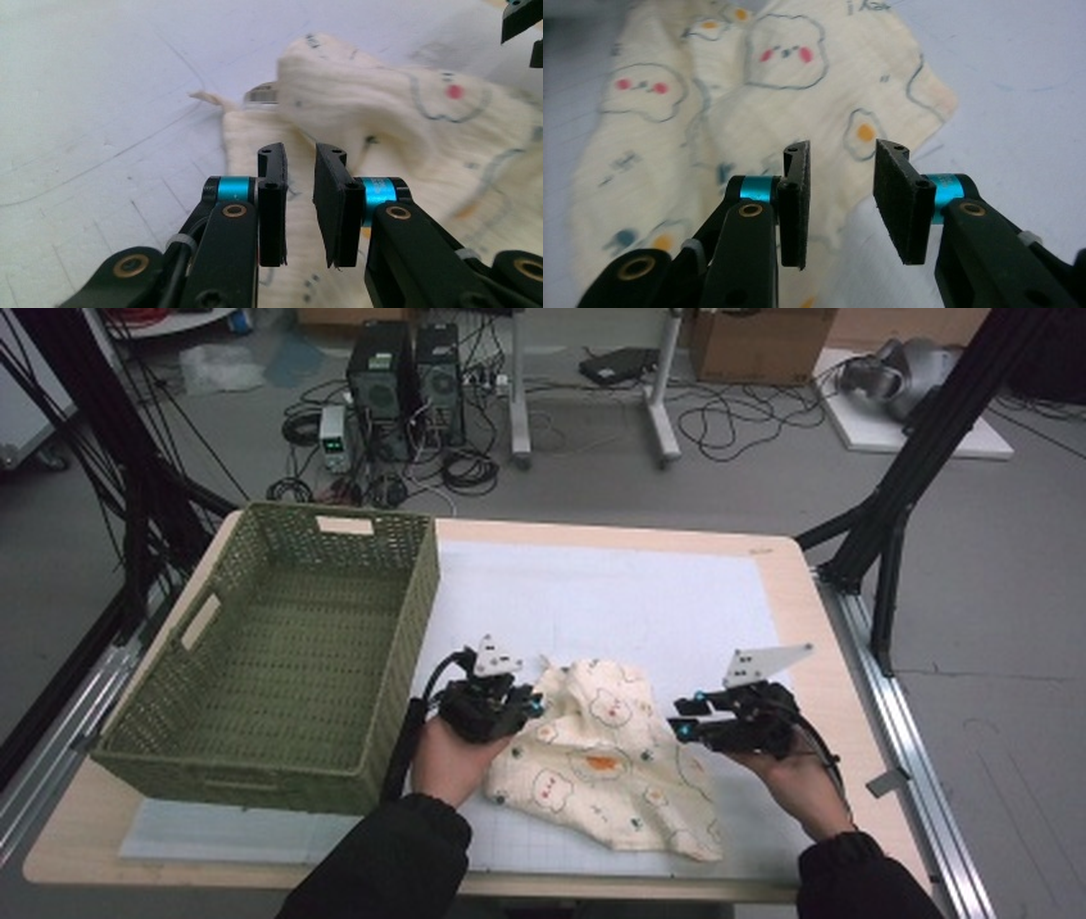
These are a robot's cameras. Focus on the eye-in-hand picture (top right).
Can you tell me which is farther away, the spot at pixel [723, 72] or the spot at pixel [846, 172]?

The spot at pixel [723, 72] is further.

Please tell me the depth of the cloth at [735, 96] as seen from the camera. In centimeters, please.

Estimated at 20.2 cm.

From the camera's viewpoint, is the spot at pixel [963, 295] closer in than the spot at pixel [797, 34]?

yes

how far away is the spot at pixel [1019, 226] from the camera in this shot
In centimeters, please.

Depth: 14.2 cm.

I want to know how far the spot at pixel [594, 64] is from the camera. In centimeters, please.

Depth: 24.0 cm.

Tell me how far into the scene the spot at pixel [841, 245] sits, measured from the camera. In centimeters, please.

Close to 14.6 cm.

